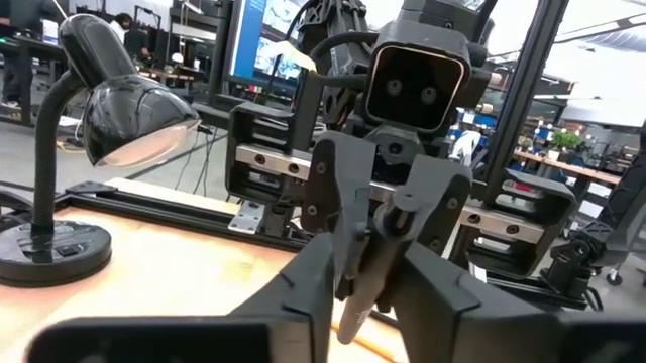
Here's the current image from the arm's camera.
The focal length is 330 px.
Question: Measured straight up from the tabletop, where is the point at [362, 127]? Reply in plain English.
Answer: It's 28 centimeters up.

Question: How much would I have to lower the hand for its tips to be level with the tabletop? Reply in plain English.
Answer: The tips are 25 centimeters up.

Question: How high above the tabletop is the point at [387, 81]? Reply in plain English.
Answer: Its height is 31 centimeters.

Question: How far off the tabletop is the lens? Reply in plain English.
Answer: The camera is at 30 centimeters.

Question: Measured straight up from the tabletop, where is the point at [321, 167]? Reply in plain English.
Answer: It's 26 centimeters up.

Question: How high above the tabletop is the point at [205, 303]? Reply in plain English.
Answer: Its height is 0 centimeters.

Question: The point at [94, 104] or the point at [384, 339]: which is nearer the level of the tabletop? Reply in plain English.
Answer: The point at [384, 339] is lower.

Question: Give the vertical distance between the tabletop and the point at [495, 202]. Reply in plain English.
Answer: It's 26 centimeters up.

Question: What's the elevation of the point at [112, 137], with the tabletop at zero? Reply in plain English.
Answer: Its height is 20 centimeters.

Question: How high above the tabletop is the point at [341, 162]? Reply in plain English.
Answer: Its height is 27 centimeters.

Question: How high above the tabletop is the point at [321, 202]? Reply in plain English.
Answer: Its height is 24 centimeters.

